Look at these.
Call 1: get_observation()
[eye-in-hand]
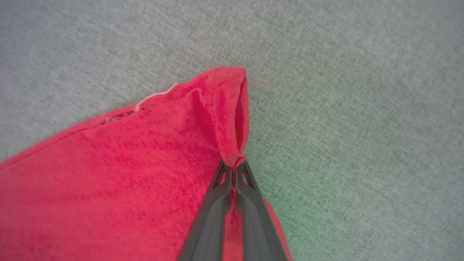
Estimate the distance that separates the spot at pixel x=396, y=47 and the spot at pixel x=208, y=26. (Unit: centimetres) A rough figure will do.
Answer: 12 centimetres
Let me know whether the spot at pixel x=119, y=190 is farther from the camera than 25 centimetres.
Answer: no
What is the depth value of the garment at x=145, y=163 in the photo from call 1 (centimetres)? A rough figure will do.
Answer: 11 centimetres
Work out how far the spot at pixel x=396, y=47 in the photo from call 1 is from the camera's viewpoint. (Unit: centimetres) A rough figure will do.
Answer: 11 centimetres
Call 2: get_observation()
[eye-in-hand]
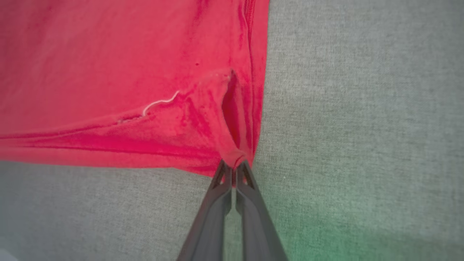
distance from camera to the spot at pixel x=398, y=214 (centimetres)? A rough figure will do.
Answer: 8 centimetres
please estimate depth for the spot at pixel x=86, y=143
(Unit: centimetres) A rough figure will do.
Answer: 14 centimetres
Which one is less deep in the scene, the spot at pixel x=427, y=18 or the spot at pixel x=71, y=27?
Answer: the spot at pixel x=427, y=18
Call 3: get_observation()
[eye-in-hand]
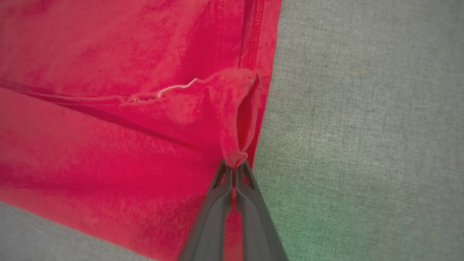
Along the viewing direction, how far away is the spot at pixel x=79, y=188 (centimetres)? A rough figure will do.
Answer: 11 centimetres
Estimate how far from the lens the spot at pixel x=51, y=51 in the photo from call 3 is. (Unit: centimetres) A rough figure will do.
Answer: 13 centimetres
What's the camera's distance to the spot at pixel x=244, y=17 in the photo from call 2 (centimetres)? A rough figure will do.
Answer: 12 centimetres
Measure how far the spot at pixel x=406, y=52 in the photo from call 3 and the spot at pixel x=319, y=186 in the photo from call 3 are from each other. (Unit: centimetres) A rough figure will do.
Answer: 11 centimetres
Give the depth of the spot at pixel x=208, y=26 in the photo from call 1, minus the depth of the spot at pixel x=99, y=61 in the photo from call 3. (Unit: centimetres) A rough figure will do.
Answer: -2 centimetres
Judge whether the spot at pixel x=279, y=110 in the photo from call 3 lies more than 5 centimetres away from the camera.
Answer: yes
